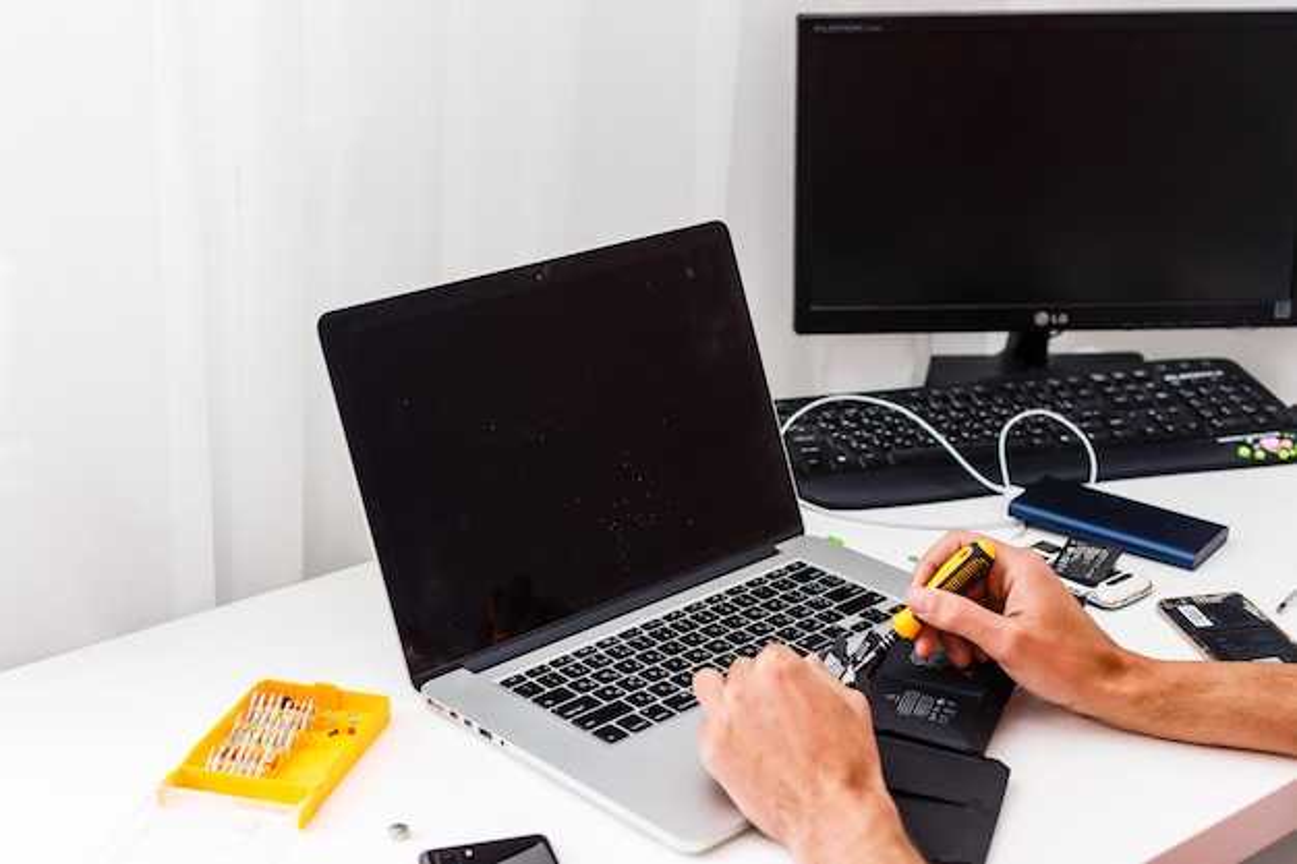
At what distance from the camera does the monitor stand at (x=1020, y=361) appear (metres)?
2.159 m
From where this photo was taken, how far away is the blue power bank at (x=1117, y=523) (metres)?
1.856 m
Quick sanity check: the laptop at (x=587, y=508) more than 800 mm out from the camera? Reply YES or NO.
YES
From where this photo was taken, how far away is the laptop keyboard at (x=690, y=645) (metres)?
1.672 m
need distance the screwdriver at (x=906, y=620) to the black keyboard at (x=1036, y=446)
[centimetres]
38.5 cm
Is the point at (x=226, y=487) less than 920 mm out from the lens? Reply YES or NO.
NO
